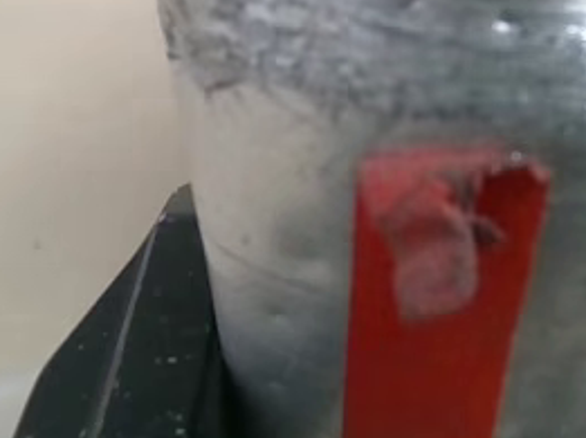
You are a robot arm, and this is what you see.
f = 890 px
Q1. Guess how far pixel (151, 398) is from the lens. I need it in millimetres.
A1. 63

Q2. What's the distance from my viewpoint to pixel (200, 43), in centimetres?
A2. 5.7

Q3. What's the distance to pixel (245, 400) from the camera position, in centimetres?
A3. 6.8

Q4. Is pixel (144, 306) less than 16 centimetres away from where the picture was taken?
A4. Yes

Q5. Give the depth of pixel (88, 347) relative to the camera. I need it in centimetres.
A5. 6.8

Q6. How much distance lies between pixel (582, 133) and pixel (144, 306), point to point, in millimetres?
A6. 36

